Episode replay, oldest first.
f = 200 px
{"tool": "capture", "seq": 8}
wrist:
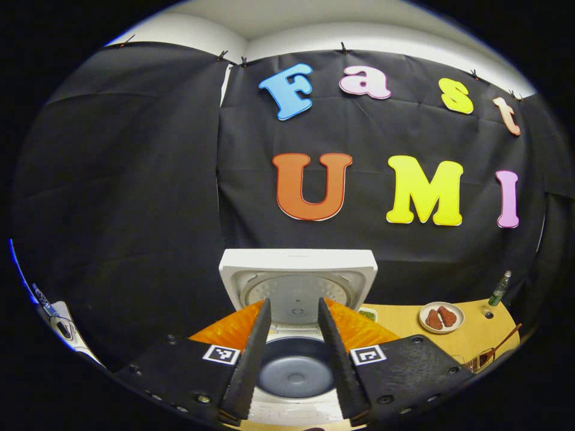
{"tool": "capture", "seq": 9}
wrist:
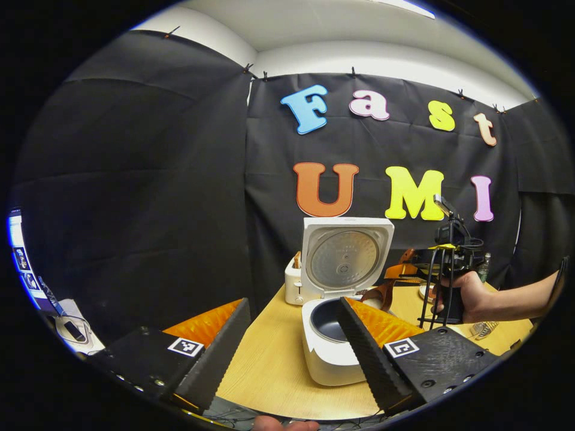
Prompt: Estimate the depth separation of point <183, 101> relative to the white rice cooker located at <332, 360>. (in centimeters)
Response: 35.8 cm

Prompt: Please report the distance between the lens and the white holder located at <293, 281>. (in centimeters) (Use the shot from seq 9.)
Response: 64.0 cm

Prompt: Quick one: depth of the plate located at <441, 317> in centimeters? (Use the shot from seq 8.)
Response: 41.5 cm

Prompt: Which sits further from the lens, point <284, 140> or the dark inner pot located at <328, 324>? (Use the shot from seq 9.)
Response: point <284, 140>

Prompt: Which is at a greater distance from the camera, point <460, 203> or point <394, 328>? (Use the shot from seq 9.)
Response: point <460, 203>

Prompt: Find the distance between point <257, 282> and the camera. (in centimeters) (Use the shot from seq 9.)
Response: 101.4 cm

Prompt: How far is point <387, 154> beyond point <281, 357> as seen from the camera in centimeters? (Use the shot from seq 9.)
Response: 45.1 cm

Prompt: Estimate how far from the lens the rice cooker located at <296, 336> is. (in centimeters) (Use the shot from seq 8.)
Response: 34.3 cm

